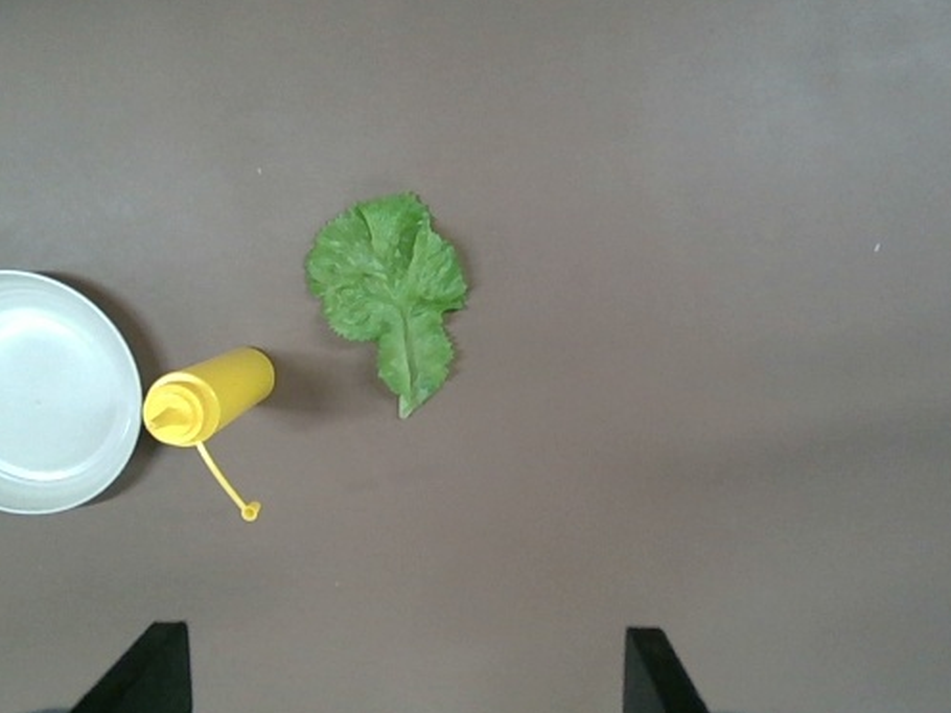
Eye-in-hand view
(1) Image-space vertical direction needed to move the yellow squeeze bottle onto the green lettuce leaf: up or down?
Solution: up
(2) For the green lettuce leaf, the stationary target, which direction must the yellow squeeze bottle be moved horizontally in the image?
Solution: right
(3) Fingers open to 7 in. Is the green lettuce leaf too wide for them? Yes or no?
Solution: no
